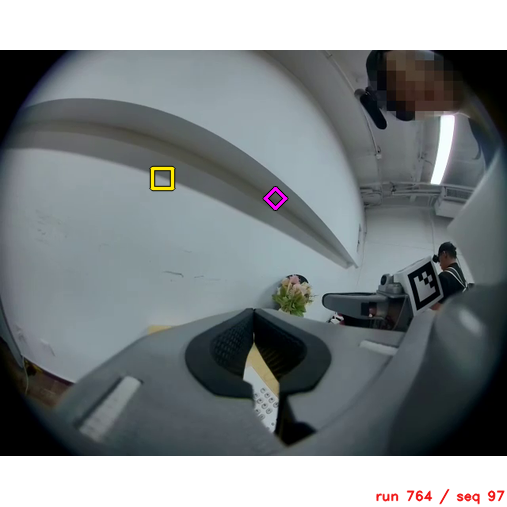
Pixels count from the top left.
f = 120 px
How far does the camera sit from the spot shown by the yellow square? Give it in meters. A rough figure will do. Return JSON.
{"answer_m": 0.36}

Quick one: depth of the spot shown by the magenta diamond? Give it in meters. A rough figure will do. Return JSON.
{"answer_m": 0.68}

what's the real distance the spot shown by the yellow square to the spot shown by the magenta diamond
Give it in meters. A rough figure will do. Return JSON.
{"answer_m": 0.59}

